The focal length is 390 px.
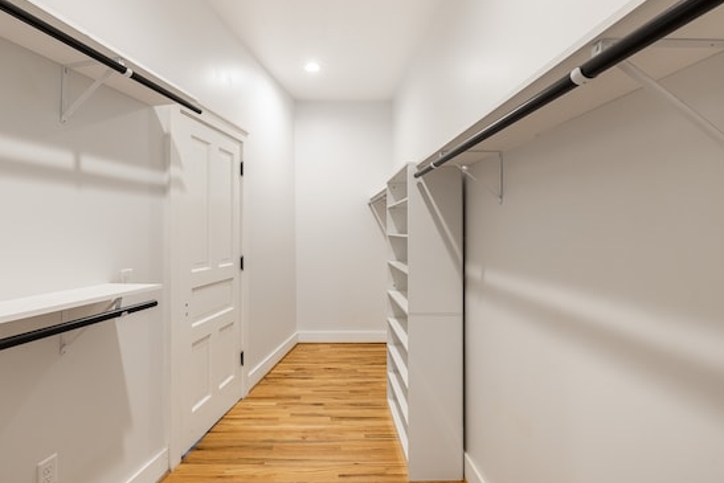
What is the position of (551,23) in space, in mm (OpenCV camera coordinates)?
(628, -731, 1320)

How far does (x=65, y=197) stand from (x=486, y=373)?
200 centimetres

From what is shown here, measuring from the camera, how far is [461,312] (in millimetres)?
2160

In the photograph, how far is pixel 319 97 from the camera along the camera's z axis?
183 inches

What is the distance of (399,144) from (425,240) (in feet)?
8.01

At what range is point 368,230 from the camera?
15.6 feet

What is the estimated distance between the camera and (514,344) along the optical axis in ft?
5.42

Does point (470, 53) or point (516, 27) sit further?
point (470, 53)

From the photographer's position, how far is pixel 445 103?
102 inches

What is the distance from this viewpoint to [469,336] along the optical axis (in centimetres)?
212

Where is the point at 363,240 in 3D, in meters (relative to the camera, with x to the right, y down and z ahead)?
(0.00, -0.02, 4.77)

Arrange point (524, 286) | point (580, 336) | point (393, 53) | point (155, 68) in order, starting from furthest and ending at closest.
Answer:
point (393, 53)
point (155, 68)
point (524, 286)
point (580, 336)

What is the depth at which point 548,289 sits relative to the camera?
1.40 m

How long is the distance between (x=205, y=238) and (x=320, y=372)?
6.21ft

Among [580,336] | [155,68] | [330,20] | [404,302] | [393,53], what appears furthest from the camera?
[393,53]

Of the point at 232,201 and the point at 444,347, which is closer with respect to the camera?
the point at 444,347

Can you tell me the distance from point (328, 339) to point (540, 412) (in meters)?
3.53

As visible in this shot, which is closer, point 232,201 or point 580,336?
point 580,336

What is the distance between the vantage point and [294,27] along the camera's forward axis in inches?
118

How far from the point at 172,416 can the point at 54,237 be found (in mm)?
1273

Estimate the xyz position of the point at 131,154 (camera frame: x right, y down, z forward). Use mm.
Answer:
(-1139, -431, 1833)

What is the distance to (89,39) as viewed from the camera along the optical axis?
1242mm

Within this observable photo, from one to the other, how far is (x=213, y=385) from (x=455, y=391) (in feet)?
5.48
